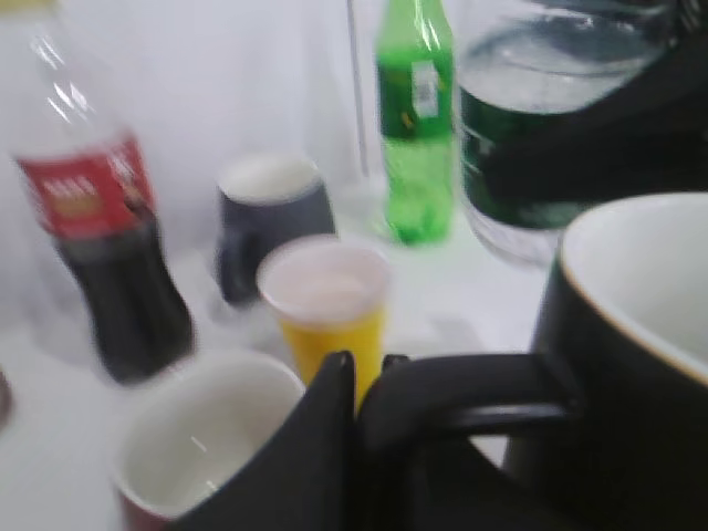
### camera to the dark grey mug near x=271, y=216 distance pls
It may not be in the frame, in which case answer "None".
37.4 centimeters

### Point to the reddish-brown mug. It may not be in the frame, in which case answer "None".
x=198, y=443

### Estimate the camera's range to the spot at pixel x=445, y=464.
7.5 centimeters

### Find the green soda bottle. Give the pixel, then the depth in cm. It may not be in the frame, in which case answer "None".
x=416, y=123, 40.6 centimeters

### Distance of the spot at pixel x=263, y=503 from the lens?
6.6 centimeters

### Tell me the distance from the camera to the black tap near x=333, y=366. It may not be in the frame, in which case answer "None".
None

